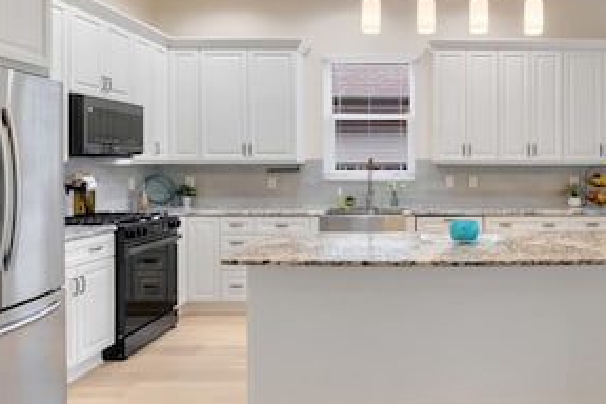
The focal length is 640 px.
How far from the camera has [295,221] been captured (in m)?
5.76

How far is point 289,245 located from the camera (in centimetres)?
343

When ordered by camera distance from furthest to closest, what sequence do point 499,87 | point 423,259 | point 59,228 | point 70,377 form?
point 499,87 > point 70,377 > point 59,228 > point 423,259

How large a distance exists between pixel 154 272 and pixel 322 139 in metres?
2.04

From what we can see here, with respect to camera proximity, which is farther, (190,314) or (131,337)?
(190,314)

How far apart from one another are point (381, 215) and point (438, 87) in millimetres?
1320

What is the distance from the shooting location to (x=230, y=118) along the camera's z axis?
19.8 feet

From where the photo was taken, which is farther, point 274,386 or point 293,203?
point 293,203

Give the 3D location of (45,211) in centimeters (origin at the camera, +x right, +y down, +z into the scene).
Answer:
(-115, 3, 328)

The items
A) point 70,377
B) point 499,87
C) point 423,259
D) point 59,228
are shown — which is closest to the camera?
point 423,259

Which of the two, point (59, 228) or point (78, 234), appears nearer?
point (59, 228)

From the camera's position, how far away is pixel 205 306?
6041mm

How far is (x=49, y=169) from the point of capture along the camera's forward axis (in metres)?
3.30

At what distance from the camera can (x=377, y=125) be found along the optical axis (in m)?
6.21

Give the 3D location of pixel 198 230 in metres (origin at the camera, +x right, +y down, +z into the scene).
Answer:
(-0.85, 0.23, 5.87)

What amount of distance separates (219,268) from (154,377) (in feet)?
5.39

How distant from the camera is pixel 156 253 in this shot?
5.13m

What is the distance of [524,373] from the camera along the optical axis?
306 cm

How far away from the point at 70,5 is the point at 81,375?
2.38 m

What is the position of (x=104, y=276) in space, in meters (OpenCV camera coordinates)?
(-1.25, 0.48, 4.61)

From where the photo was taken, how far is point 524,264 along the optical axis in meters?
2.71

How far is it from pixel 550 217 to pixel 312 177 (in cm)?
228

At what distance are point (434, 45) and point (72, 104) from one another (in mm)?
2945
